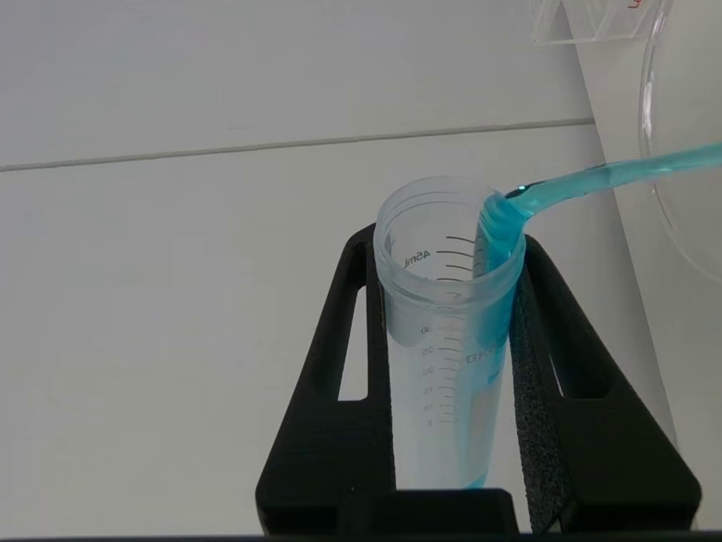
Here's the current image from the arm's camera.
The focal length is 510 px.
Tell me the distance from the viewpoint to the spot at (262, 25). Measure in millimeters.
459 millimeters.
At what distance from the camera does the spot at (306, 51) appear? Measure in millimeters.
448 millimeters.
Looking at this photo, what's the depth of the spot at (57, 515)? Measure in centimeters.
35.2 centimeters.
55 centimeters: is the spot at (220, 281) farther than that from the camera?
No.
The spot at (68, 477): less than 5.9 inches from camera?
No.
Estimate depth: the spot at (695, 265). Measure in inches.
12.0 inches.
